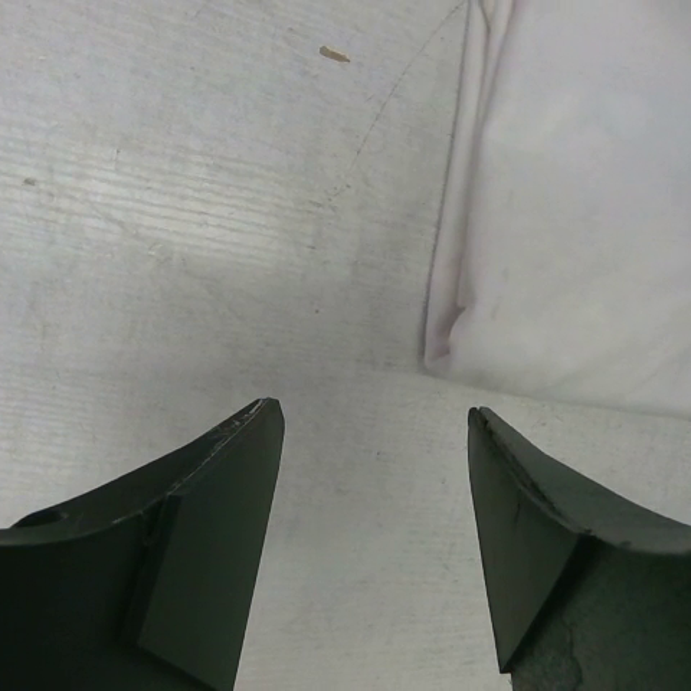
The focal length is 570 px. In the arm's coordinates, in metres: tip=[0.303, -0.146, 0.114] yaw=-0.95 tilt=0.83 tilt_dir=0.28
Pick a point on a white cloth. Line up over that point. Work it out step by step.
White cloth: at (651, 147)
Where the gripper would land: (301, 366)
Offset right in the image ≈ 0.176 m
Offset up in the image ≈ 0.105 m
Image right, in the arm's axes = (cos(yaw), sin(yaw)) = (cos(-0.95), sin(-0.95)) = (0.582, -0.813)
Image up, in the arm's axes = (-sin(yaw), cos(yaw)) = (0.813, 0.582)
Move = offset right × image right + offset up × image up = 0.176 × (0.582, -0.813) + 0.105 × (0.813, 0.582) = (0.188, -0.082) m
New position = tip + move = (0.303, -0.146) + (0.188, -0.082) = (0.491, -0.228) m
Distance to move = √(0.188² + (-0.082)²) = 0.205 m
Lined up before moving (within 0.02 m)? 0.205 ≥ 0.02, so no
